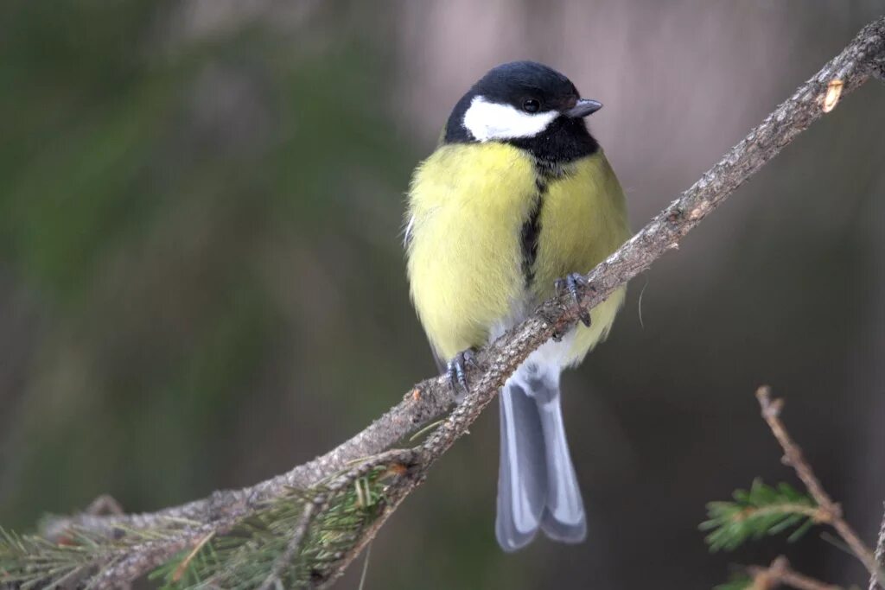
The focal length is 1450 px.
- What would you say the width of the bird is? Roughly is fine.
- 0.07 m
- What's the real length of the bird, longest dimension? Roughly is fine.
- 0.15 m
